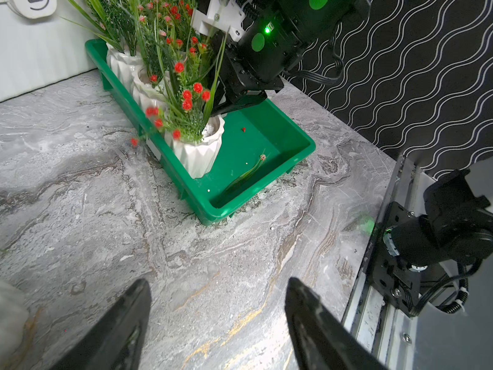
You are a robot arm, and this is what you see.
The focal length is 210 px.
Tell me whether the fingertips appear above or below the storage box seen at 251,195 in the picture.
Below.
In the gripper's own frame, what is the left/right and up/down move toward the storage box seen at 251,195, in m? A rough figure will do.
Right 0.04 metres, down 0.05 metres.
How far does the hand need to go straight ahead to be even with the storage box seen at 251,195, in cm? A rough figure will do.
16 centimetres.
